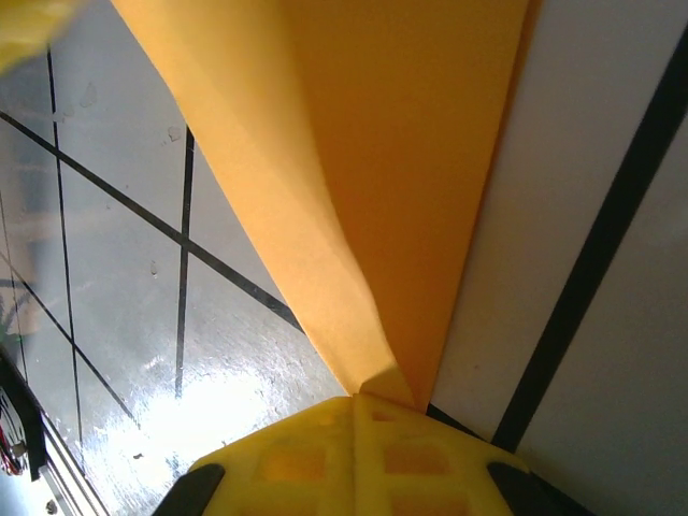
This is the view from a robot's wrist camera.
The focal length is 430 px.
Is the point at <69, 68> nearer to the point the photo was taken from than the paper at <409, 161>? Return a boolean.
false
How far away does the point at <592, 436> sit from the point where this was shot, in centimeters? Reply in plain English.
It's 6.3 cm away.
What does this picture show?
It shows a close-up of a yellow gripper with a folded orange-yellow sheet in front of it, over a light surface marked with dark lines.
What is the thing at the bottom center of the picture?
It looks like the yellow fingers of a gripper, with black parts on either side.
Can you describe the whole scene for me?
A yellow gripper at the bottom of the view is at the narrow end of a folded orange-yellow sheet that looks like paper or thin card. Behind it is a pale, shiny surface crossed by dark lines, with a bright glare toward the lower left. Some dark equipment and wires show at the left edge.
